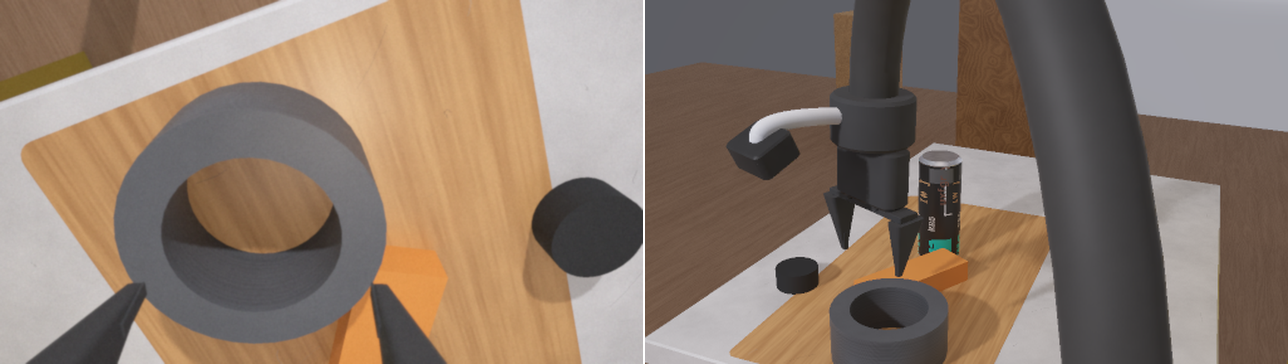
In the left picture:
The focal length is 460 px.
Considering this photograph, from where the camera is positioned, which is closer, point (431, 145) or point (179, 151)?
point (179, 151)

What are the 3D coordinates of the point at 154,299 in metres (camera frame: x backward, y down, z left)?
(-0.204, 0.052, 0.075)

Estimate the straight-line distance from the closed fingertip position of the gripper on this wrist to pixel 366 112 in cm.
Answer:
11.3

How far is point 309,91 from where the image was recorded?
216mm

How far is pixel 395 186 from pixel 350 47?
0.246 ft

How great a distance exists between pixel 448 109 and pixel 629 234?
4.40 inches

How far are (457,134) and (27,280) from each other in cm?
24.6

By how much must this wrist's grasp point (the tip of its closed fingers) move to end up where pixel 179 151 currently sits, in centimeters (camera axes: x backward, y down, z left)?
(-3.6, -4.4, 3.5)

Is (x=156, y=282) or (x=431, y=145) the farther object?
(x=431, y=145)

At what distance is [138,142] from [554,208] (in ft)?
0.694

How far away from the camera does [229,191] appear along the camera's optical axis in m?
0.236

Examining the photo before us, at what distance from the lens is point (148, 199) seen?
183 mm

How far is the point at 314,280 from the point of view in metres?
0.214

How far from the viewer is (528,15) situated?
0.206m

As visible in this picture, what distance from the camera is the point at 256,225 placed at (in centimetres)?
24.5

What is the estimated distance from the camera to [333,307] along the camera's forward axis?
210 millimetres

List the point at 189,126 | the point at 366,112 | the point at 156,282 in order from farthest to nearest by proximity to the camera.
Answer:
1. the point at 366,112
2. the point at 156,282
3. the point at 189,126

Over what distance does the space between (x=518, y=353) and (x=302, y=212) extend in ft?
0.567

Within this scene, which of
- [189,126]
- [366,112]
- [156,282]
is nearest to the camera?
[189,126]

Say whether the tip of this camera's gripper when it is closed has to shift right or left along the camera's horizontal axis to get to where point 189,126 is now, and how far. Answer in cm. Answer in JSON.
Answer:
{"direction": "left", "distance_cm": 3.1}

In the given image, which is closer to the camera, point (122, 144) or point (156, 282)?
point (156, 282)

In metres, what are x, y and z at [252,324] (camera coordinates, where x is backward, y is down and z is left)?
(-0.212, 0.066, 0.032)

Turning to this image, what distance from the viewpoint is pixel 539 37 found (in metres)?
0.210

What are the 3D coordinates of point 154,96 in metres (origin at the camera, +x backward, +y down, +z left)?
(-0.214, -0.040, 0.078)

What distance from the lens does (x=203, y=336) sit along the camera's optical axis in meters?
0.276
